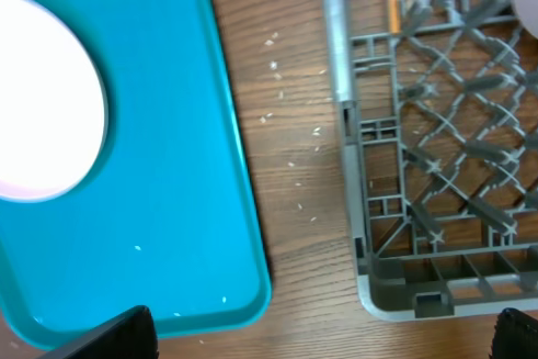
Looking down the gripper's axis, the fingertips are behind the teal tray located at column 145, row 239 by 24.9 centimetres.
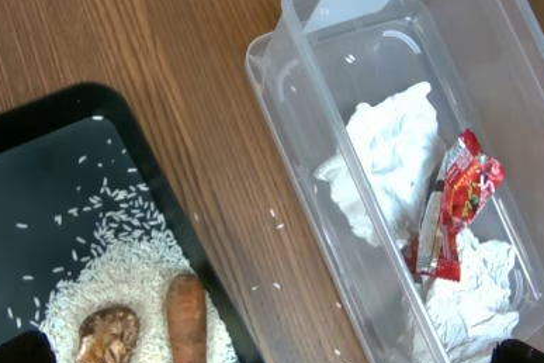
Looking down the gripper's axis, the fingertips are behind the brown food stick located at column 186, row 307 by 16.3 centimetres.
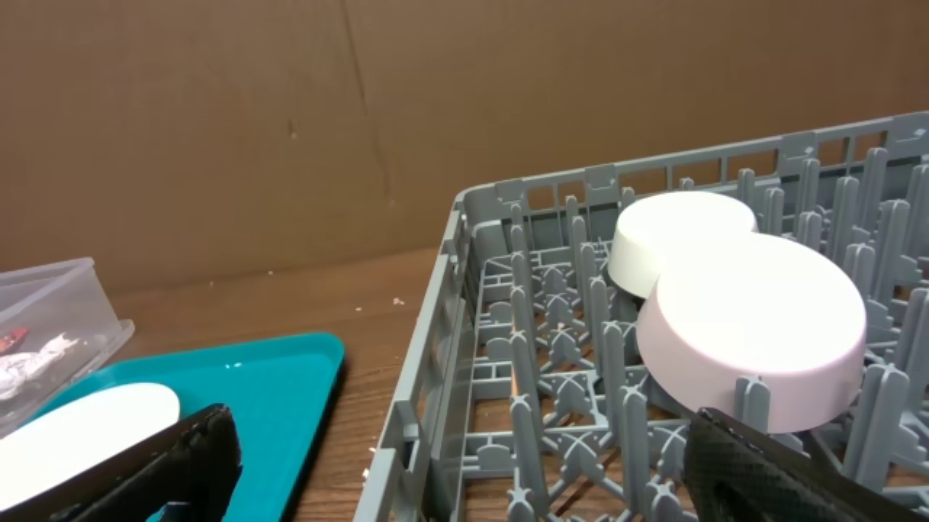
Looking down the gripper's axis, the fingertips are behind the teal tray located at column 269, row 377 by 28.3 centimetres.
